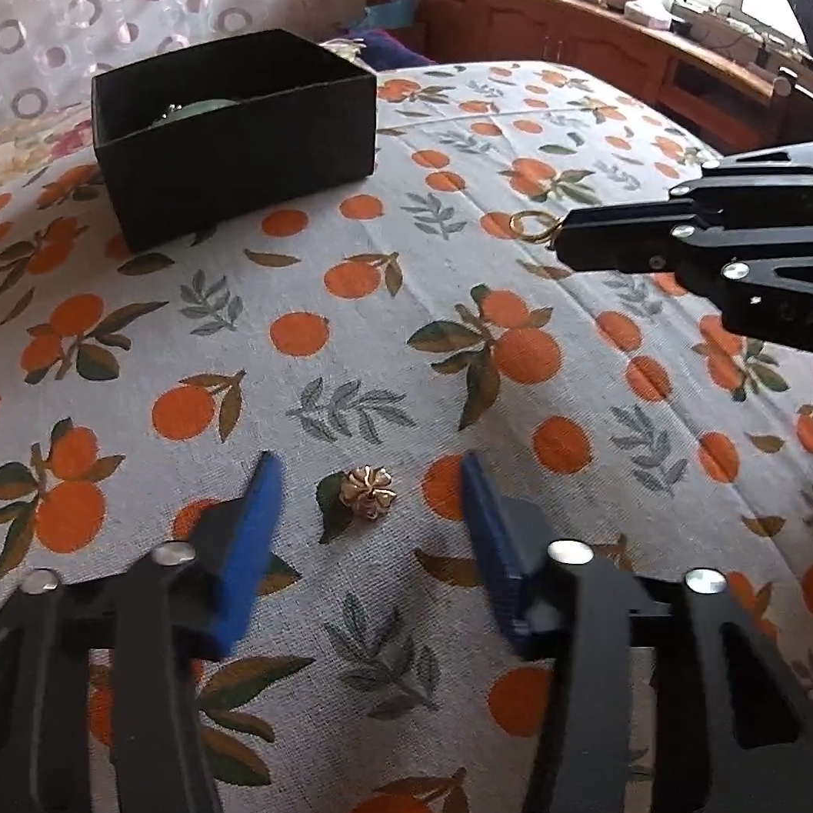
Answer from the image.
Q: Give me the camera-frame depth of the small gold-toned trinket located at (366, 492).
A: about 12.6 cm
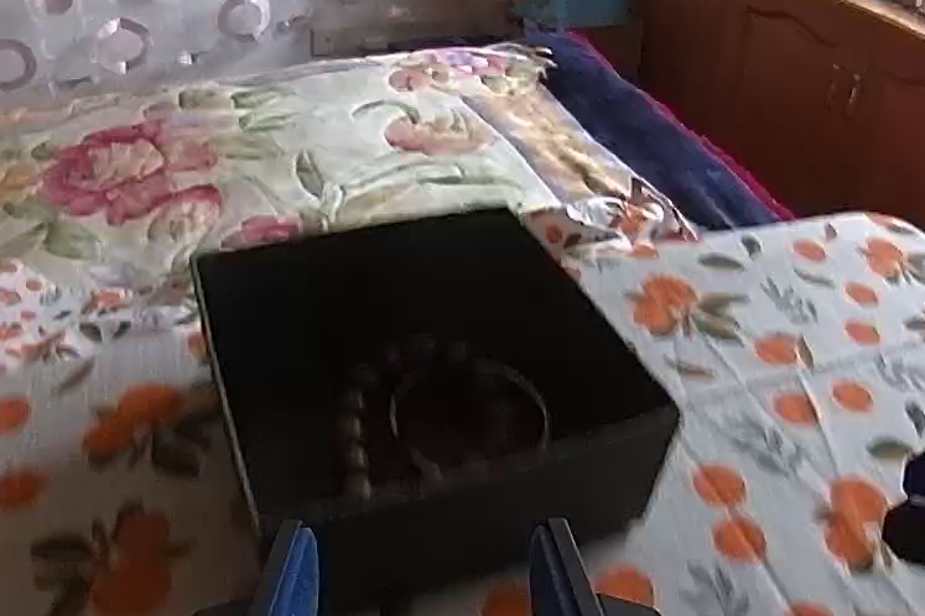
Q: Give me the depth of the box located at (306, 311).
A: about 28.8 cm
